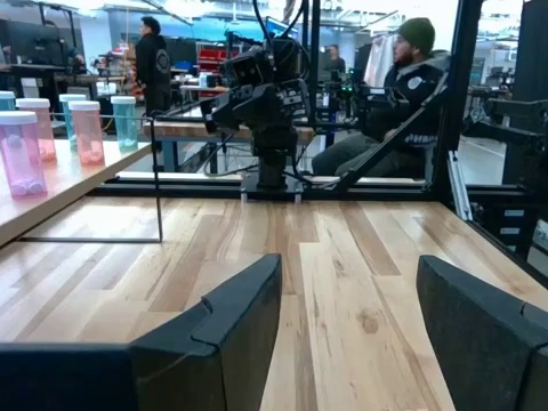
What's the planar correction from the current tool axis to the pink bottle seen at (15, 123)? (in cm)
Left by 23.2 cm; up by 2.3 cm.
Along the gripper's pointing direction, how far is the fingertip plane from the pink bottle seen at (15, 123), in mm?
170 mm.
